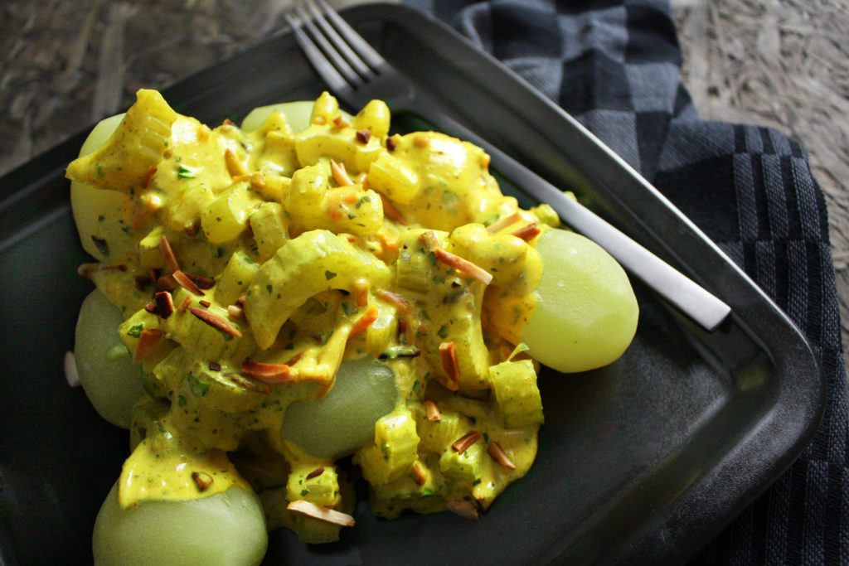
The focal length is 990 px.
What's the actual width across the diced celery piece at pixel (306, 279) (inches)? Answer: I'd estimate 0.7 in.
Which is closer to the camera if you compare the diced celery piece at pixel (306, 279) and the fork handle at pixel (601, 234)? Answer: The diced celery piece is closest.
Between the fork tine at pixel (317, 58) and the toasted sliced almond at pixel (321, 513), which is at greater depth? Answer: Looks like the fork tine.
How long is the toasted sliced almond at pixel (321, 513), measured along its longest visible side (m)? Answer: Somewhere around 0.020 m.
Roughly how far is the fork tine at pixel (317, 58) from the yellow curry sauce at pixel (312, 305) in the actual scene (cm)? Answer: The distance is about 13.7 cm.
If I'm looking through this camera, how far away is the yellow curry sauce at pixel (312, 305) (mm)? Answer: I'd say 301 mm.
